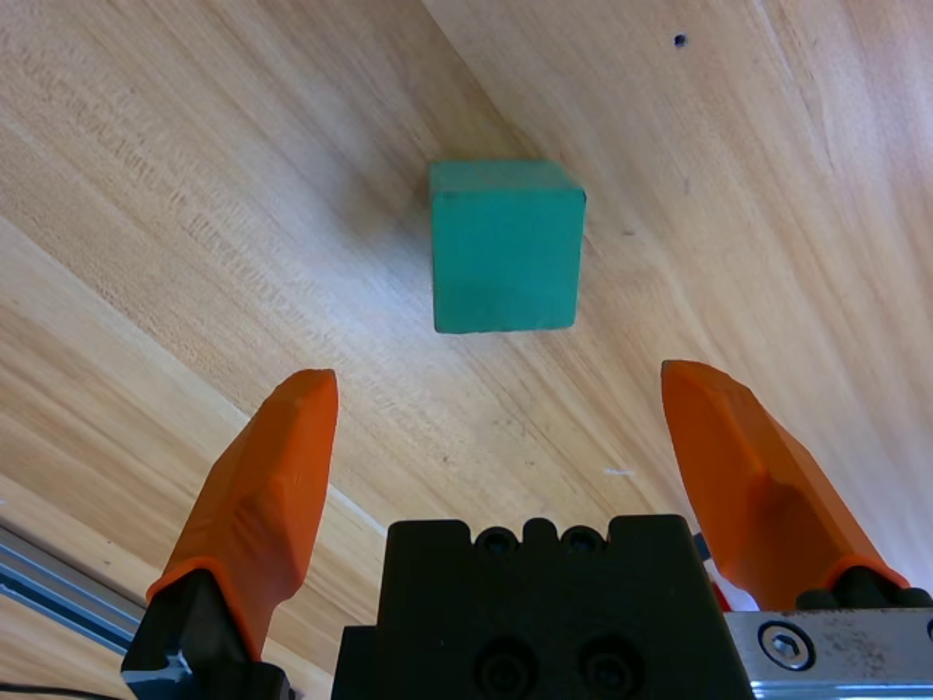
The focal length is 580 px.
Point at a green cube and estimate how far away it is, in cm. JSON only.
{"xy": [506, 242], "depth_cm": 15.2}
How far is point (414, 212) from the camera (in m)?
0.186
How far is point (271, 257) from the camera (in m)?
0.190
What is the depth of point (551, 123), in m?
0.176
